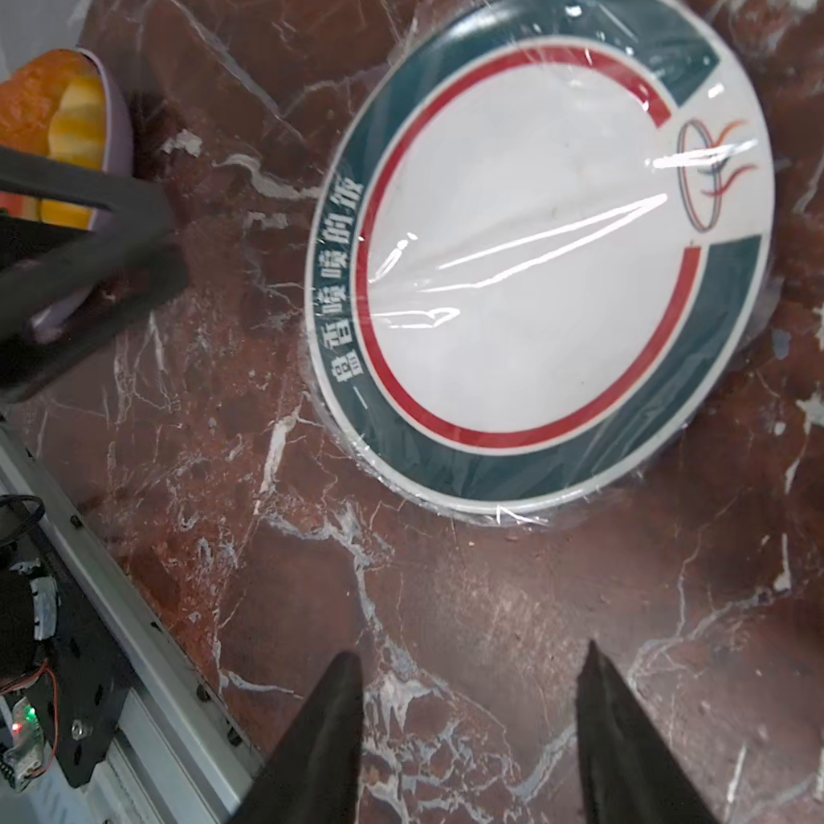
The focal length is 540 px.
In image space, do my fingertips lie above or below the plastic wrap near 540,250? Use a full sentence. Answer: In the picture, the fingertips are below the plastic wrap near 540,250.
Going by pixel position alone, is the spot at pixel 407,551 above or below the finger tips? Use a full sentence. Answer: The spot at pixel 407,551 appears above the finger tips in the image.
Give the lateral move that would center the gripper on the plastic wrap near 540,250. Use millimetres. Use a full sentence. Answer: To be in line with the plastic wrap near 540,250, the fingertips should slide 26 millimetres right.
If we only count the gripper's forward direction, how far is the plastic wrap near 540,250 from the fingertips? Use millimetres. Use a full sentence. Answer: The gripper's remaining advance to be level with the plastic wrap near 540,250 is 137 millimetres.
